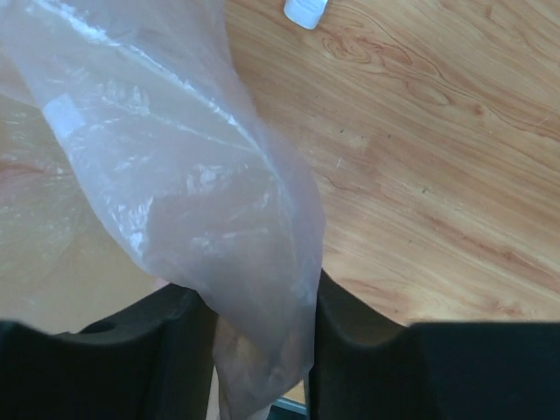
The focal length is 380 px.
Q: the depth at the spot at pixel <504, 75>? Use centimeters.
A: 34.5 cm
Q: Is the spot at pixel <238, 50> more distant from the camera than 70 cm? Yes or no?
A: no
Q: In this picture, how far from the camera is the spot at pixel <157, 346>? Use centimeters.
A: 6.9 cm
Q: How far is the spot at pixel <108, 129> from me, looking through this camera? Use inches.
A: 4.1 in
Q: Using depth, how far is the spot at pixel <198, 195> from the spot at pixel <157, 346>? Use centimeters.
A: 4.4 cm
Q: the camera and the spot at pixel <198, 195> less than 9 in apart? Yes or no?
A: yes
